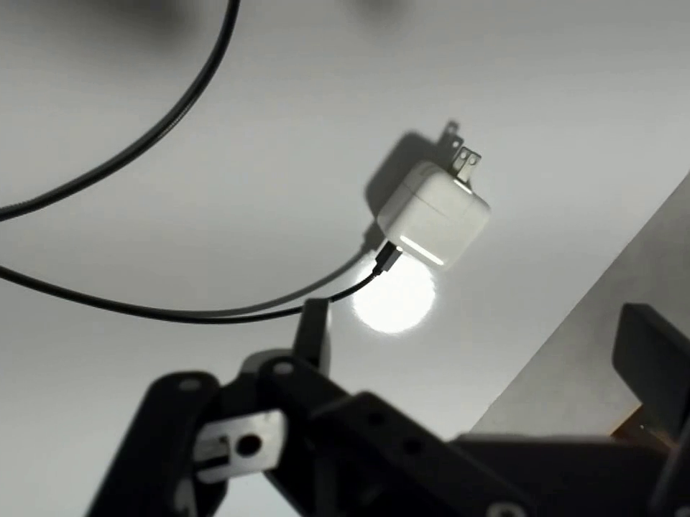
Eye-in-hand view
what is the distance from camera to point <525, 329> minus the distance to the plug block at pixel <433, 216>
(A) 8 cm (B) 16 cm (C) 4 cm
(A)
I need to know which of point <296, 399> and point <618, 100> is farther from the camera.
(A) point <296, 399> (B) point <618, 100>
(B)
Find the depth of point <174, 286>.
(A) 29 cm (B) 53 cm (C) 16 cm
(A)
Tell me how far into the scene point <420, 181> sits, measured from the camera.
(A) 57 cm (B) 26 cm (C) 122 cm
(B)
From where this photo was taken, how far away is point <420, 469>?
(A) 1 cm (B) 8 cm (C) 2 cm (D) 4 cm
(B)
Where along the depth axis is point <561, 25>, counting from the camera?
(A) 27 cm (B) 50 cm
(A)
